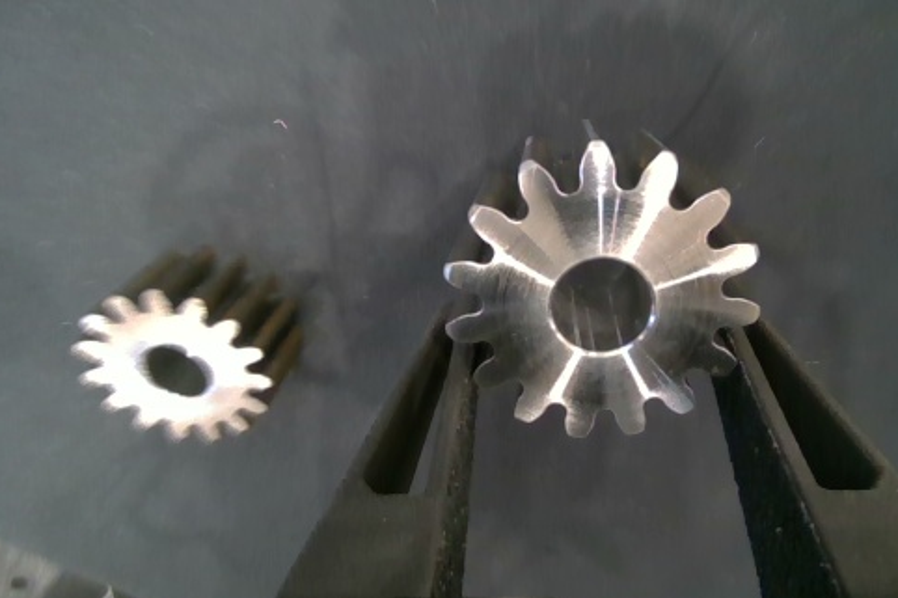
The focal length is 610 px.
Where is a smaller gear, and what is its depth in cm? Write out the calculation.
Location: (194, 360)
Edges: (138, 425), (235, 261)
Span in the image = sqrt((235 - 138)^2 + (425 - 261)^2) = 191 px
Actual span: about 4.6 cm
Depth = focal length * actual span / span in the image = 610 * 4.6 / 191 = 14.7 cm
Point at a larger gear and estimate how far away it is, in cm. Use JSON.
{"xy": [604, 323], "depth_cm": 9.6}
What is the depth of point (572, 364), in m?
0.097
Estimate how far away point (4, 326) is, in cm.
15.7
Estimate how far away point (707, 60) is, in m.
0.128
